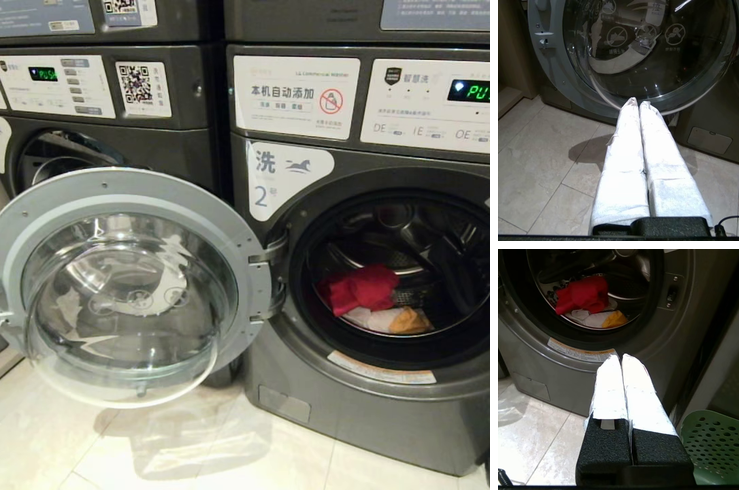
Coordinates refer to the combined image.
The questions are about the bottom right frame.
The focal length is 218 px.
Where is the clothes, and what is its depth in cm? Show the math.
Position in the image: (585, 296)
Endpoints: (557, 296), (607, 293)
Span in the image = √((607 − 557)² + (296 − 293)²) = 50 px
True span ≈ 17.3 cm
Distance from the camera = focal length × true span / span in the image = 218 × 17.3 / 50 = 75.4 cm
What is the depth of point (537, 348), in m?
0.711
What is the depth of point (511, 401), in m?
0.943
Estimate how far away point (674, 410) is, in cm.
74.0
